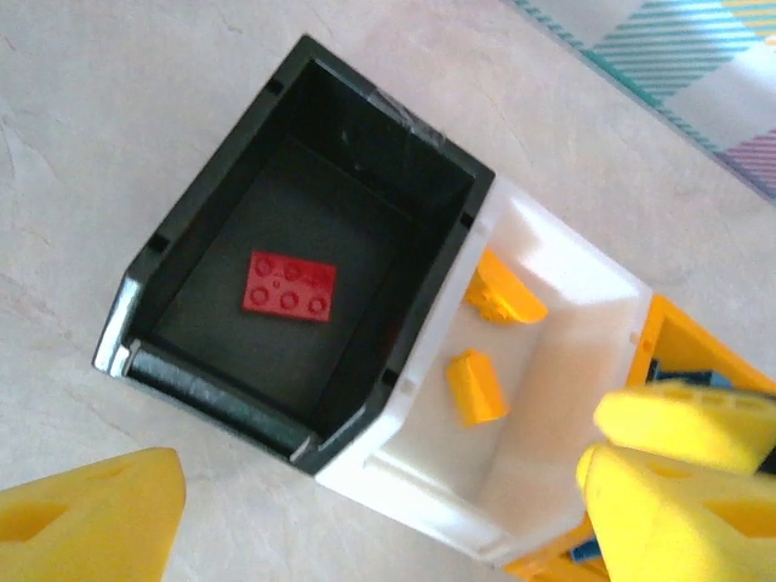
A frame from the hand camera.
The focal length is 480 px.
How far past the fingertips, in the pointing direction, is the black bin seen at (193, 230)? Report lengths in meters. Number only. 0.131
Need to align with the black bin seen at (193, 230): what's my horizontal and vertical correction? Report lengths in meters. 0.082 left, 0.006 up
